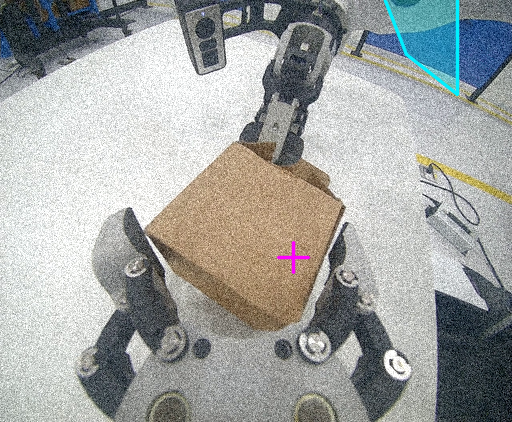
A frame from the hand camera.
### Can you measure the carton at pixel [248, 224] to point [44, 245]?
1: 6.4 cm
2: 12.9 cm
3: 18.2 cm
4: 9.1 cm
3: 18.2 cm

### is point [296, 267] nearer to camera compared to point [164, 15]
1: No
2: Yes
2: Yes

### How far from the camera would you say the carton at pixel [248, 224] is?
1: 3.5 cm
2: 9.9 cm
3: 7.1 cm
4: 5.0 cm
2: 9.9 cm

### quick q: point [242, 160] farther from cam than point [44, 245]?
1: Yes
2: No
2: No

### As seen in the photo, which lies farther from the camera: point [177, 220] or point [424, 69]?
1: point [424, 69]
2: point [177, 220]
1: point [424, 69]

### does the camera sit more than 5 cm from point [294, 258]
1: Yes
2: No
1: Yes

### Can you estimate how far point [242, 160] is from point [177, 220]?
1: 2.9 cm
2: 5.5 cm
2: 5.5 cm

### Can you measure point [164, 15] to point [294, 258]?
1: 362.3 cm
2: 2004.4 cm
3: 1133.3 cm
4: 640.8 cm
1: 362.3 cm

